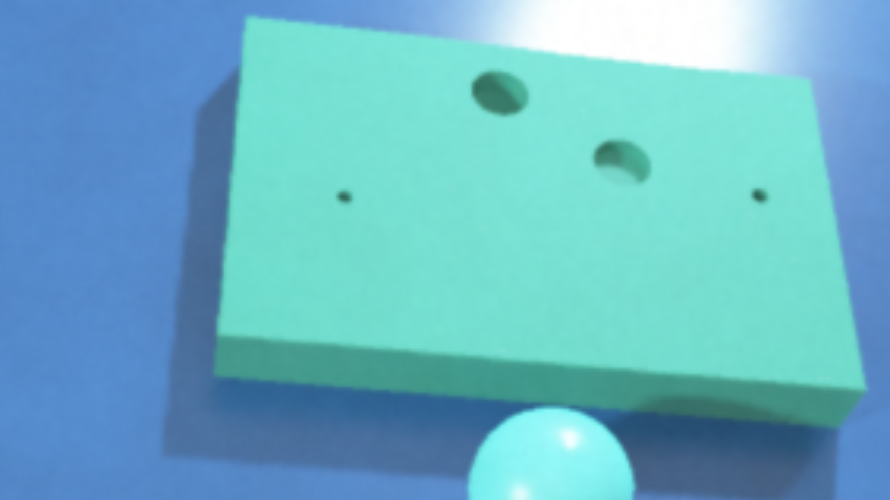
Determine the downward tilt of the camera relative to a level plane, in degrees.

53

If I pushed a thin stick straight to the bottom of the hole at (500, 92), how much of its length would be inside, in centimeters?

1

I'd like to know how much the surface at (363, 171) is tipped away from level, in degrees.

0

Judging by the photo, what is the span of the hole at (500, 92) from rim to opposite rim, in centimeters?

2

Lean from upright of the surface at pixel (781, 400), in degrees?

1

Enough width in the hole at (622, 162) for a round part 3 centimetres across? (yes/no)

No.

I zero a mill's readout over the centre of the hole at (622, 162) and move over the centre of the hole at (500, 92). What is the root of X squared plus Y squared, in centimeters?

4

